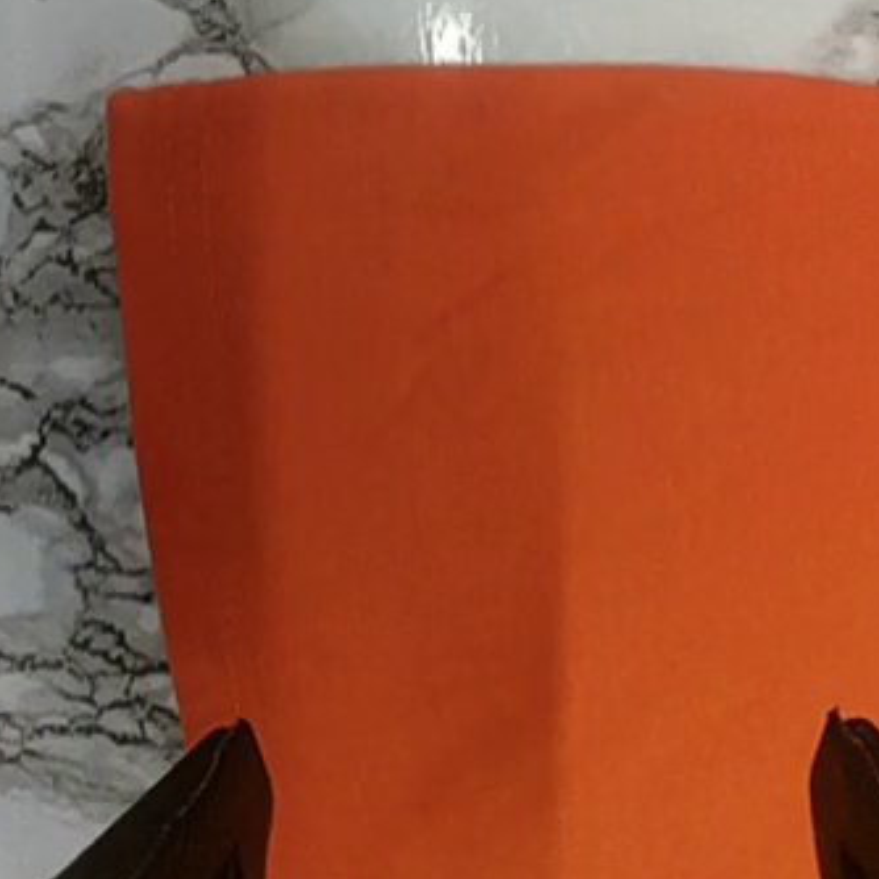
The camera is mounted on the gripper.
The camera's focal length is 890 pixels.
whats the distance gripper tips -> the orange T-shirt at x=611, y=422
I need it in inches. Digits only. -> 3.4
